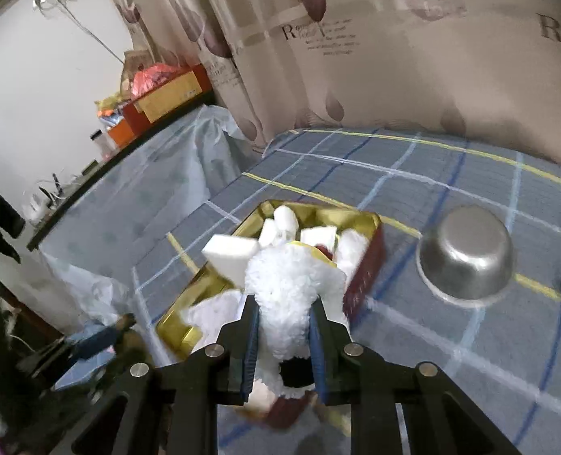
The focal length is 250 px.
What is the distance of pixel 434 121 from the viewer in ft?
1.195

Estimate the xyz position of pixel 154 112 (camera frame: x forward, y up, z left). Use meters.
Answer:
(0.736, 0.410, 0.443)

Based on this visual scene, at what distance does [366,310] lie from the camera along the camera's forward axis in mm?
229

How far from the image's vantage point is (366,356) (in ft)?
0.229

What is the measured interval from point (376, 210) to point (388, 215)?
2.1 centimetres

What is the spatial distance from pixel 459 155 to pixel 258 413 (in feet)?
1.487

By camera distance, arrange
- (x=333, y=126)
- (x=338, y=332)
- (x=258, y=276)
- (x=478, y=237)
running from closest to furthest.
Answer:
(x=338, y=332)
(x=258, y=276)
(x=478, y=237)
(x=333, y=126)

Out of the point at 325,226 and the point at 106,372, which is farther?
the point at 325,226

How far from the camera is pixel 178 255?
42.1cm

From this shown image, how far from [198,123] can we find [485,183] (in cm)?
89.5

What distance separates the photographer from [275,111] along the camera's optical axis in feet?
2.080

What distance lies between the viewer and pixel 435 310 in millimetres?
196

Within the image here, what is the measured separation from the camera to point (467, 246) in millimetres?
189

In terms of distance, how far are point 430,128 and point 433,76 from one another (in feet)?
0.362

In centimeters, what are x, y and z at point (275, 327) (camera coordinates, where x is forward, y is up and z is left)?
(9.9, -4.2, 0.2)

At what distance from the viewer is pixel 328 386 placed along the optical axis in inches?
2.44

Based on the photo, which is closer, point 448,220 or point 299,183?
point 448,220

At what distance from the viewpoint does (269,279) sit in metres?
0.113

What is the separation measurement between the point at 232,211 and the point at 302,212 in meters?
0.182

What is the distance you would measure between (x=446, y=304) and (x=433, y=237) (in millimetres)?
72

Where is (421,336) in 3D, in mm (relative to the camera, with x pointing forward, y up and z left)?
(184, -98, -128)

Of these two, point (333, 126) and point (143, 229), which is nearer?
point (333, 126)

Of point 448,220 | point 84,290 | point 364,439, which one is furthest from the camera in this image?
point 84,290
